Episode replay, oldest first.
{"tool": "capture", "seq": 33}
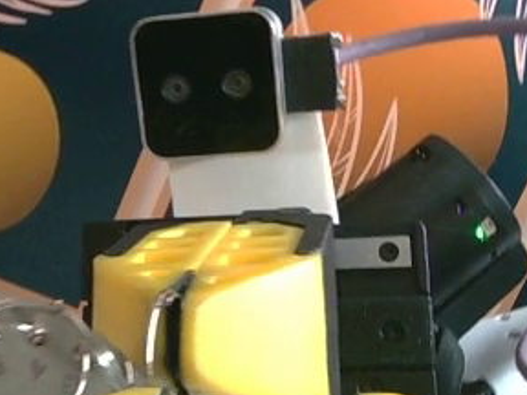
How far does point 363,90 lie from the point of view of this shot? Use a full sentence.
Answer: The camera sees point 363,90 at a depth of 67.0 centimeters.
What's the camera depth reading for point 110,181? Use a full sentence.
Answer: The camera's distance to point 110,181 comes out to 68.1 centimeters.
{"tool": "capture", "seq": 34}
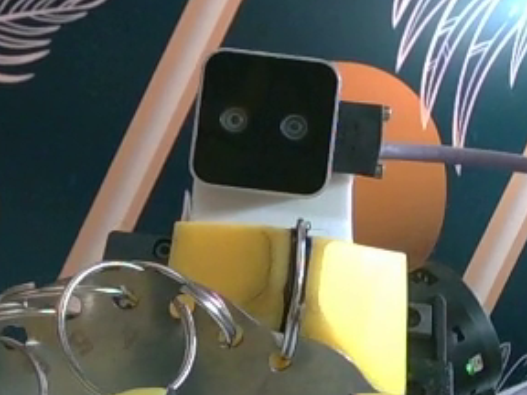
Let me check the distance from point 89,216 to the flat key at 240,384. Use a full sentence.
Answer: The vector from point 89,216 to the flat key at 240,384 has a length of 54.4 centimeters.
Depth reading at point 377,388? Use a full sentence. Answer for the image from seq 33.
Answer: The estimated depth of point 377,388 from the camera is 20.0 centimeters.
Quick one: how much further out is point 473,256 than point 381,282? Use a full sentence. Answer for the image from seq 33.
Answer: The range offset of point 473,256 beyond point 381,282 is 6.4 centimeters.
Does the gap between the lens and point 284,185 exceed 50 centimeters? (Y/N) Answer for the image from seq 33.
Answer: N
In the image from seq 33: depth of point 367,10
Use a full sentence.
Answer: Point 367,10 appears at a camera distance of 65.2 centimeters.
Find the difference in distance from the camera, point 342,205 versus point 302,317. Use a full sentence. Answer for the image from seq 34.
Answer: Along the optical axis, point 342,205 is offset behind point 302,317 by 9.6 centimeters.
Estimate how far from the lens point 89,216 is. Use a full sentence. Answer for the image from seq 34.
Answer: Looking through the camera, point 89,216 is about 65.6 centimeters away.
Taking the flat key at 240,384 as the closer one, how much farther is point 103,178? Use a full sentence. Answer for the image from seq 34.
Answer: Point 103,178 is farther from the camera than the flat key at 240,384 by 51.8 centimeters.
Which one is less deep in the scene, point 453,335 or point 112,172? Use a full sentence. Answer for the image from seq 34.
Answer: Of point 453,335 and point 112,172, the one in front from the camera's view is point 453,335.
